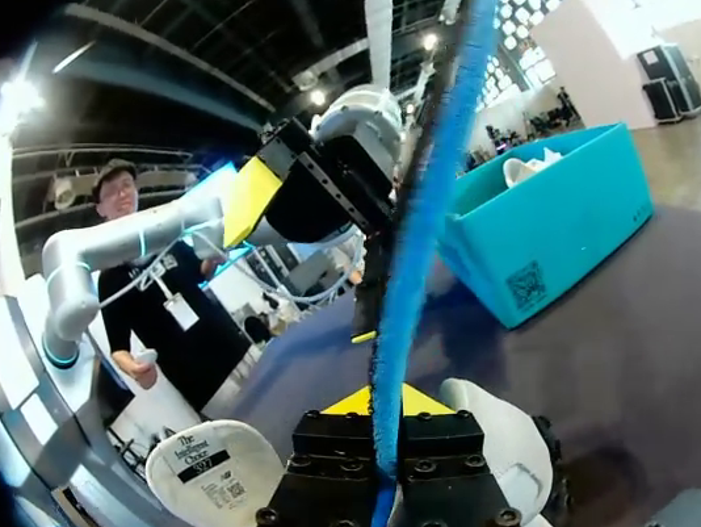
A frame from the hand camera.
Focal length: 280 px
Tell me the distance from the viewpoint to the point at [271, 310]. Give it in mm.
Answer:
~4111 mm
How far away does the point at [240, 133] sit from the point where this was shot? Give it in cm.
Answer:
~603.8 cm
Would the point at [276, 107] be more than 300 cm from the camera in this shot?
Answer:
yes
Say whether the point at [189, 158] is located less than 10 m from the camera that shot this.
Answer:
yes
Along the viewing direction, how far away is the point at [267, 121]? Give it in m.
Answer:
~6.310 m
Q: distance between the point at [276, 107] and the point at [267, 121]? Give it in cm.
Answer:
~44.2 cm
